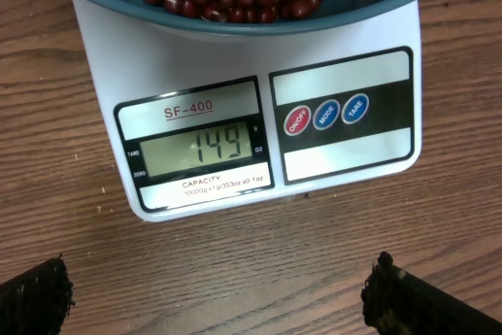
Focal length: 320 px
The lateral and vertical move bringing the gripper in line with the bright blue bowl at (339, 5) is 1 in to the right and 3 in up.
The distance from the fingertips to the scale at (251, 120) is 3 in.
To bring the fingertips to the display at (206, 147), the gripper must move 0 in to the left, 1 in up and 3 in forward.
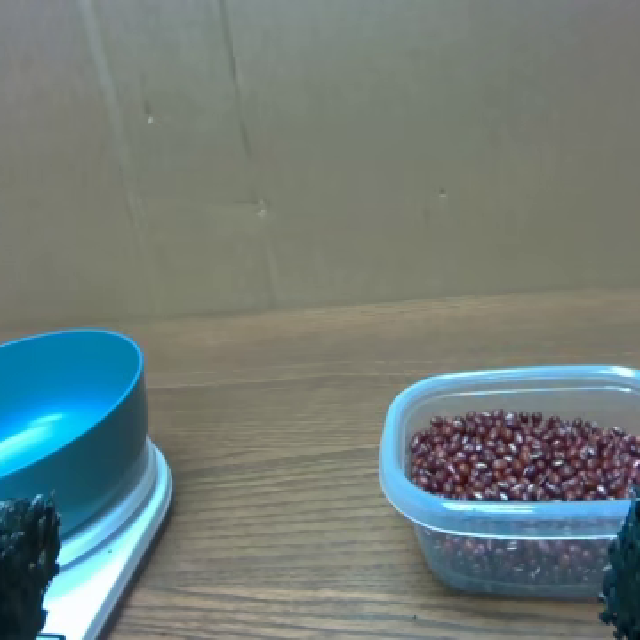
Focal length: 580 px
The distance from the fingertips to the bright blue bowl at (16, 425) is 15 in.
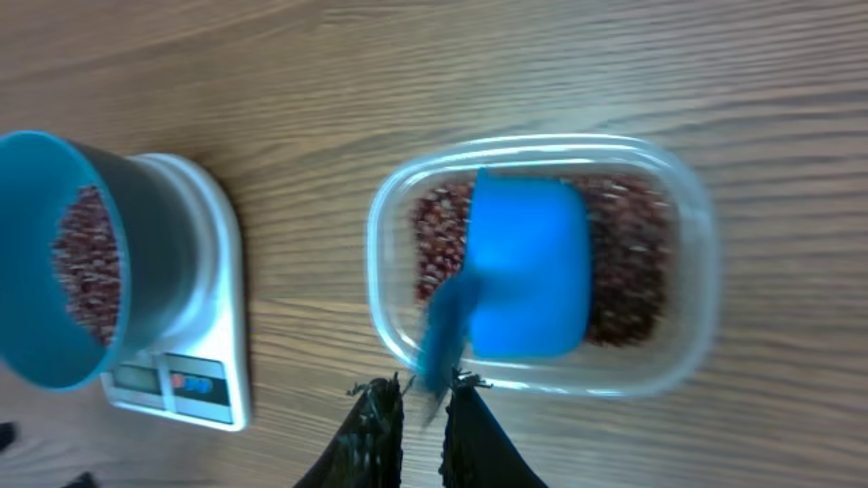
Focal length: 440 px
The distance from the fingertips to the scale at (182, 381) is 14 in.
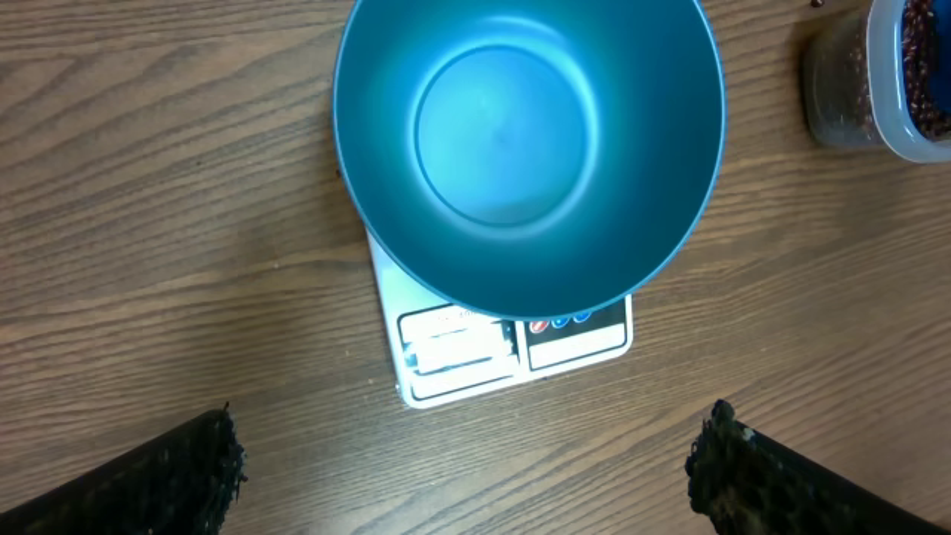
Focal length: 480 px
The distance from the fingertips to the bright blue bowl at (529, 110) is 8 in.
